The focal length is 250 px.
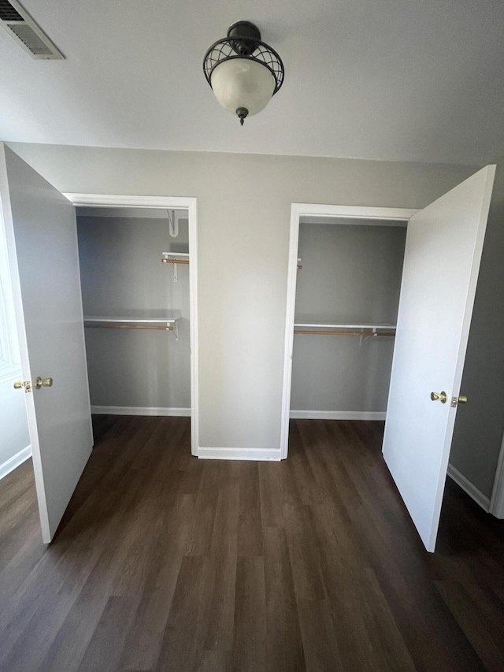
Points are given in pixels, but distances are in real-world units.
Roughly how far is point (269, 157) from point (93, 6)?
44.2 inches

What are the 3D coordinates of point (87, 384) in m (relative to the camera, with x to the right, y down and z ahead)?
(-1.38, 0.40, 2.07)

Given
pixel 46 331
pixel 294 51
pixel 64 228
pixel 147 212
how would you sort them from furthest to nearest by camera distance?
pixel 147 212 > pixel 64 228 > pixel 46 331 > pixel 294 51

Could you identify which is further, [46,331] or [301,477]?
[301,477]

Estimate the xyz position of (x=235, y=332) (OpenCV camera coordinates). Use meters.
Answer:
(-0.13, -0.03, 1.97)

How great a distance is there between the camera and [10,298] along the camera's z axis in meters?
1.98

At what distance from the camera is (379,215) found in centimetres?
183

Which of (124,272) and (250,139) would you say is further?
(124,272)

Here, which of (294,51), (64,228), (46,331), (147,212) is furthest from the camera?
(147,212)

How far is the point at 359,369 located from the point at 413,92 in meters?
2.31

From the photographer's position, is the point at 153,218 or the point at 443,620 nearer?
the point at 443,620

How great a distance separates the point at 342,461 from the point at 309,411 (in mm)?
768

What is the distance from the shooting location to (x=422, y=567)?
53.0 inches

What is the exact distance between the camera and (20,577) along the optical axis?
49.1 inches

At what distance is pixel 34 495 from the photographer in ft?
5.66

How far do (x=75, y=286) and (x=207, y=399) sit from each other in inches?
52.4

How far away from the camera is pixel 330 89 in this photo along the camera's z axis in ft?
3.94

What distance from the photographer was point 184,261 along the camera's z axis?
2.46 m

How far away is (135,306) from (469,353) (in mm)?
3058

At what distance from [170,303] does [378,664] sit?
2.77 meters

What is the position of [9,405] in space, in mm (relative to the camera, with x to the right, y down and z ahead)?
(-1907, 546, 1948)

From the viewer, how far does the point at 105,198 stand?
5.83ft

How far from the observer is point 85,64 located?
3.66 ft
